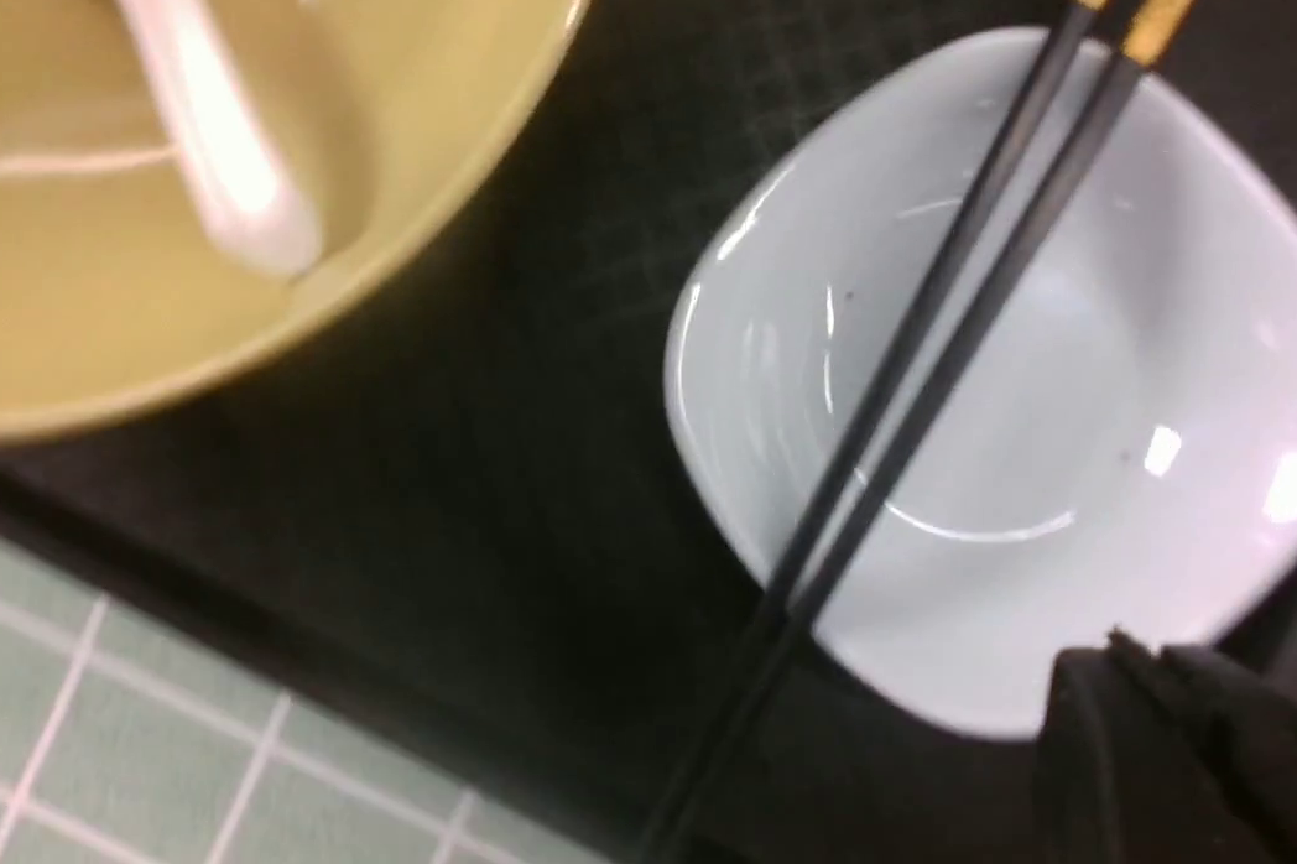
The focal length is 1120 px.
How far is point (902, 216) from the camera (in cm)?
23.6
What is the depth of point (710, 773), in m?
0.25
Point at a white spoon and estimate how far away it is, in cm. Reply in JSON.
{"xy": [253, 206], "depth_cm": 18.4}
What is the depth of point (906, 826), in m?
0.26
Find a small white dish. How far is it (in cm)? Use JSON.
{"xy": [1133, 475], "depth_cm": 24.4}
